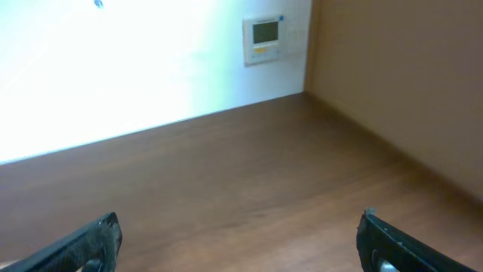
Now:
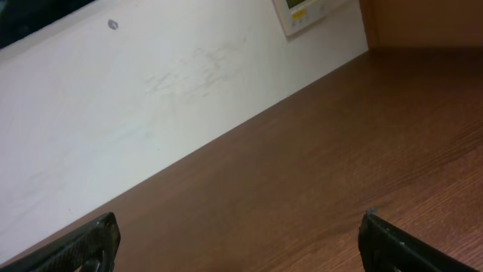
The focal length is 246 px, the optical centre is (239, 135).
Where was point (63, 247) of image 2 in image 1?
on the gripper
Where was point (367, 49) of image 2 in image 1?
[302, 90]
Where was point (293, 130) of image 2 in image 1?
[225, 141]
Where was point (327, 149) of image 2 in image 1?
[243, 167]
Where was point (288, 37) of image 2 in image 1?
[246, 64]
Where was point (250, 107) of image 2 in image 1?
[198, 108]
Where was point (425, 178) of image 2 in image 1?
[289, 205]
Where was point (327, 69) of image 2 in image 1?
[267, 96]
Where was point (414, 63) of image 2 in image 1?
[322, 119]
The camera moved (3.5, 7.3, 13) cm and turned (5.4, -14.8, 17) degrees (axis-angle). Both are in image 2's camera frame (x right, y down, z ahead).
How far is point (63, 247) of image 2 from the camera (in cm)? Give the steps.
In image 1: it moves with the camera, so can't triangulate
Depth: about 6.7 cm
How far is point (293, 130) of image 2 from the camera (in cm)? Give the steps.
In image 1: (225, 141)
Lens distortion: small
With the camera's turn undone = (225, 141) rotated by (-5.4, 14.8, -17) degrees = (294, 159)
Disparity in y = 159 - 130 = 29 px
Pixels from centre = 159 - 135 = 24 px
Depth = (focal length * move down - pixels from centre * move ahead) / disparity = (246 * 7.3 - 24 * 13) / 29 = (1795.8 - 312) / 29 = 1483.8 / 29 = 51.2 cm
